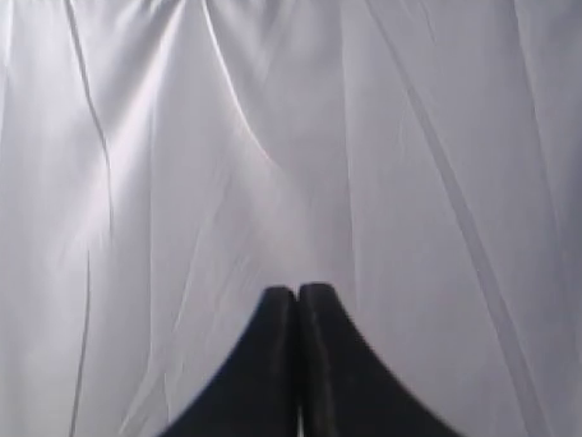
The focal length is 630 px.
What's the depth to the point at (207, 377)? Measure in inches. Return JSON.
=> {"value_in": 32.8}
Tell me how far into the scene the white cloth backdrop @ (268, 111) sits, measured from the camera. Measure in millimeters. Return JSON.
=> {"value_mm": 901}
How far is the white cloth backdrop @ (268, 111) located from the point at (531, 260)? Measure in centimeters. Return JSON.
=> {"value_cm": 40.5}
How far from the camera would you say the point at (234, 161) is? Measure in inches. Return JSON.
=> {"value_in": 35.1}
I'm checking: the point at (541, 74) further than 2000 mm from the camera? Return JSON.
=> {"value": false}
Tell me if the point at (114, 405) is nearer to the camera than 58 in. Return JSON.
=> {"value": true}
